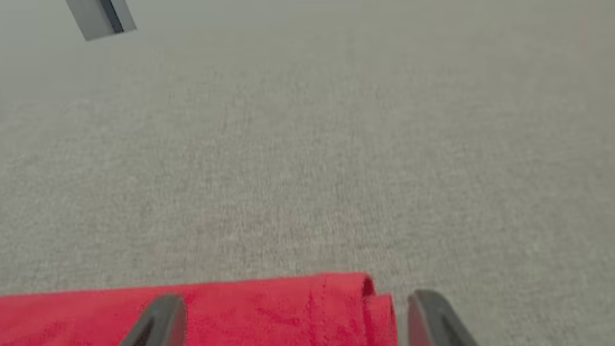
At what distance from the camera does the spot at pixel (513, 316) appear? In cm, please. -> roughly 15.8 cm
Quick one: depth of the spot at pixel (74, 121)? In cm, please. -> roughly 29.5 cm
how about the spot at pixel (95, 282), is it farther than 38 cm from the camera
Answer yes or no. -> no
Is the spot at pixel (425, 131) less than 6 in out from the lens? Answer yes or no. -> no
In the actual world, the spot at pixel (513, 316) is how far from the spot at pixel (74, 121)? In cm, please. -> roughly 23.8 cm
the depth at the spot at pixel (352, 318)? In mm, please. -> roughly 148 mm
